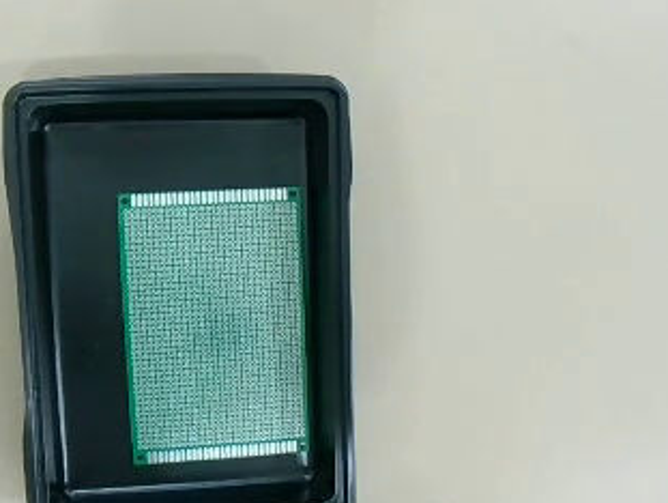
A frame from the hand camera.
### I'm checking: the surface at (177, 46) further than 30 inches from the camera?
no

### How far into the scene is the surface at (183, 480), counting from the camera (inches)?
13.0 inches

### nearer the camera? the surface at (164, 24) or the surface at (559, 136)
the surface at (164, 24)

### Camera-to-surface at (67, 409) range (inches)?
12.5 inches

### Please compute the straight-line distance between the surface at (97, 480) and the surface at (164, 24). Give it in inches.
8.1 inches

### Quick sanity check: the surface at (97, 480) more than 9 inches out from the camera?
yes

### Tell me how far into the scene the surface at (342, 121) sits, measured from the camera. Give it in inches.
12.4 inches

